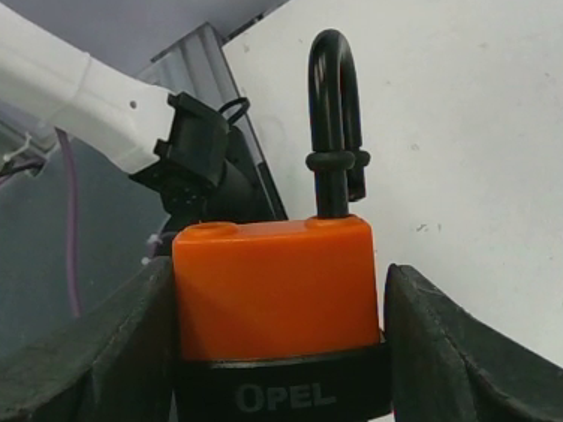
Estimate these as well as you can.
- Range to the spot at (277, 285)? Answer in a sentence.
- The z-distance from the camera to the spot at (277, 285) is 130 mm.
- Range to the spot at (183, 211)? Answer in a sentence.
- The z-distance from the camera to the spot at (183, 211) is 597 mm.
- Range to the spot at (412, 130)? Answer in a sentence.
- The z-distance from the camera to the spot at (412, 130) is 606 mm.
